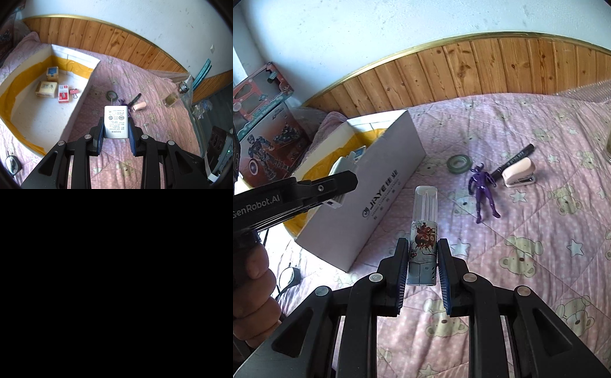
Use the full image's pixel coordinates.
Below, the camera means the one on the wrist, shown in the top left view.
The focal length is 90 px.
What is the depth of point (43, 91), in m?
0.222
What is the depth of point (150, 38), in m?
0.496
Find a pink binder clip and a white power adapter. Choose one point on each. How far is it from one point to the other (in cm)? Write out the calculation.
Pink binder clip: at (74, 91), depth ≈ 29.7 cm
White power adapter: at (116, 120), depth ≈ 10.5 cm
Offset in the image plane ≈ 15.5 cm
Depth offset = 29.7 − 10.5 = 19.2 cm
Total distance = √(offset in the image plane² + depth offset²) = √(15.5² + 19.2²) = 24.7 cm
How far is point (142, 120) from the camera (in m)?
0.353
